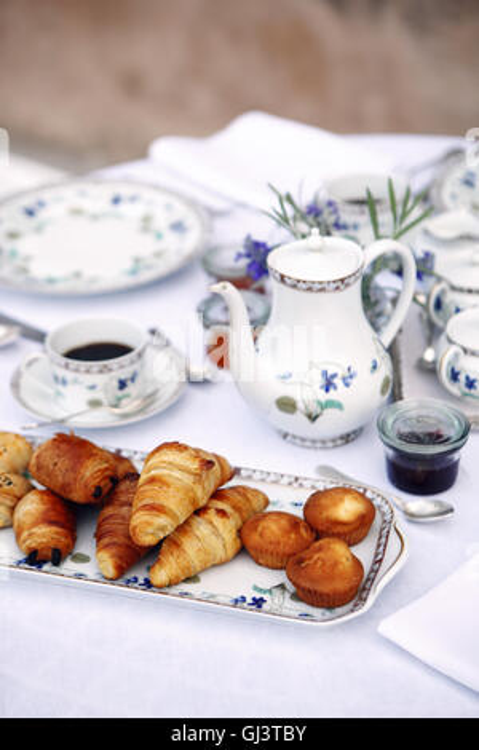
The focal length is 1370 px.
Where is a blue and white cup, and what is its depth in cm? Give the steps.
Position in the image: (96, 372)
Edges: (24, 371), (144, 356)
Span in pixels = sqrt((144 - 24)^2 + (371 - 356)^2) = 121 px
Actual span ≈ 11.0 cm
Depth = focal length * actual span / span in pixels = 1370 * 11.0 / 121 = 124.5 cm
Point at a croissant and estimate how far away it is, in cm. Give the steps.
Position in the image: (206, 535)
Edges: (152, 583), (259, 490)
Span in pixels = sqrt((259 - 152)^2 + (583 - 490)^2) = 142 px
Actual span ≈ 10.8 cm
Depth = focal length * actual span / span in pixels = 1370 * 10.8 / 142 = 104.2 cm
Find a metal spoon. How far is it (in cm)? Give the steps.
Position in the image: (96, 407)
Edges: (21, 428), (155, 396)
Span in pixels = sqrt((155 - 21)^2 + (428 - 396)^2) = 138 px
Actual span ≈ 12.6 cm
Depth = focal length * actual span / span in pixels = 1370 * 12.6 / 138 = 125.1 cm
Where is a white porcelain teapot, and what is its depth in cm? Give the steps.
Position in the image: (316, 340)
Edges: (296, 442), (337, 238)
Span in pixels = sqrt((337 - 296)^2 + (442 - 238)^2) = 208 px
Actual span ≈ 17.8 cm
Depth = focal length * actual span / span in pixels = 1370 * 17.8 / 208 = 117.2 cm
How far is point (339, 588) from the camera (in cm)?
100.8
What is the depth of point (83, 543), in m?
1.082
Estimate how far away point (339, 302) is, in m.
1.147
